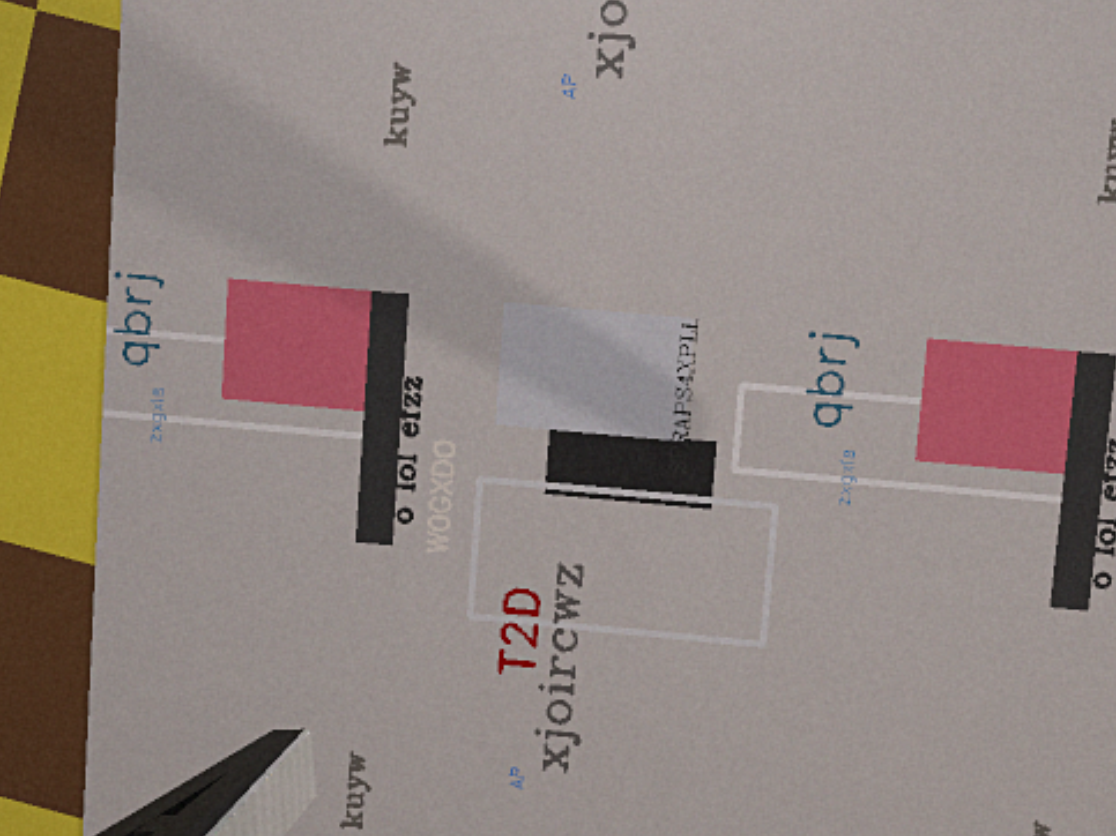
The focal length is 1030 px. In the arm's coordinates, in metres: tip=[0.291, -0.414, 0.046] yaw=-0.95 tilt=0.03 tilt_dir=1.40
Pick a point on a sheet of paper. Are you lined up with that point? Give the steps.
Sheet of paper: pixel (759, 412)
Where the gripper would land: (736, 648)
Error right in the image ≈ 0.004 m
Error up in the image ≈ 0.039 m
Image right, in the arm's axes = (cos(yaw), sin(yaw)) = (cos(-0.95), sin(-0.95)) = (0.582, -0.813)
Image up, in the arm's axes = (-sin(yaw), cos(yaw)) = (0.813, 0.582)
Move = error right × image right + error up × image up = 0.004 × (0.582, -0.813) + 0.039 × (0.813, 0.582) = (0.034, 0.019) m
Target = tip + move = (0.291, -0.414) + (0.034, 0.019) = (0.325, -0.395) m
Distance to move = √(0.034² + 0.019²) = 0.039 m
Lined up (within 0.02 m)? 0.039 ≥ 0.02, so no
